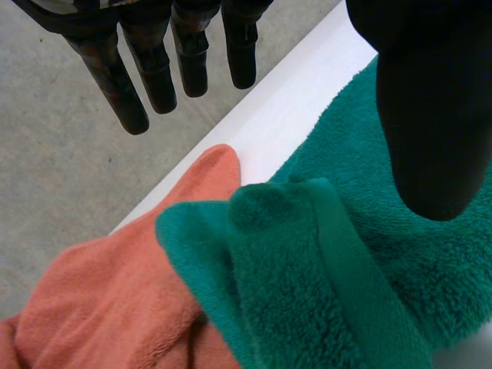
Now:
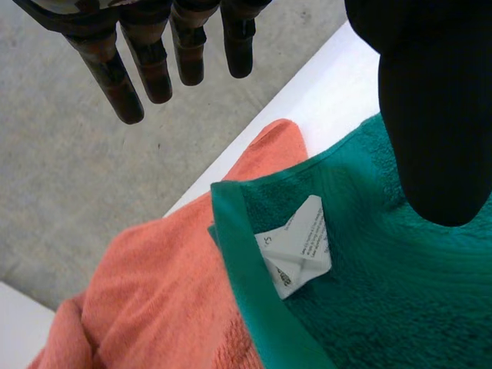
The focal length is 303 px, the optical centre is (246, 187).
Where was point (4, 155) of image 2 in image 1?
out of view
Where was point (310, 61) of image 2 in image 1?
[261, 82]
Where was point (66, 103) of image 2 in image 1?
[10, 115]
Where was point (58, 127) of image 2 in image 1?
[0, 140]
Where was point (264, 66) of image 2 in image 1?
[217, 84]
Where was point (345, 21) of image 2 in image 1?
[295, 46]
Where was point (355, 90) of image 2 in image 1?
[288, 122]
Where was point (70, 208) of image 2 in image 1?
[13, 222]
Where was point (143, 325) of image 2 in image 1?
[77, 346]
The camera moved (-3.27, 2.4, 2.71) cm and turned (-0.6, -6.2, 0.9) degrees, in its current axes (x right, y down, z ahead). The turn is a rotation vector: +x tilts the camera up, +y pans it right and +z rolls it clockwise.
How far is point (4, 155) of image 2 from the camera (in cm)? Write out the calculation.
Same point in image 1: out of view, so can't triangulate
Depth by eye: about 50.2 cm
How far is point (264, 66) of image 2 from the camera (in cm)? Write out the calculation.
Same point in image 1: (217, 84)
Lens distortion: small
With the camera's turn undone = (217, 84) rotated by (0.6, 6.2, -0.9) degrees = (248, 81)
Disparity in x = 248 - 264 = -16 px
Pixels from centre = 248 - 246 = 2 px
Depth = (focal length * move right - pixels from centre * move ahead) / disparity = (303 * (-3.27) - 2 * 2.71) / (-16) = (-990.81 - 5.42) / (-16) = -996.23 / (-16) = 62.3 cm
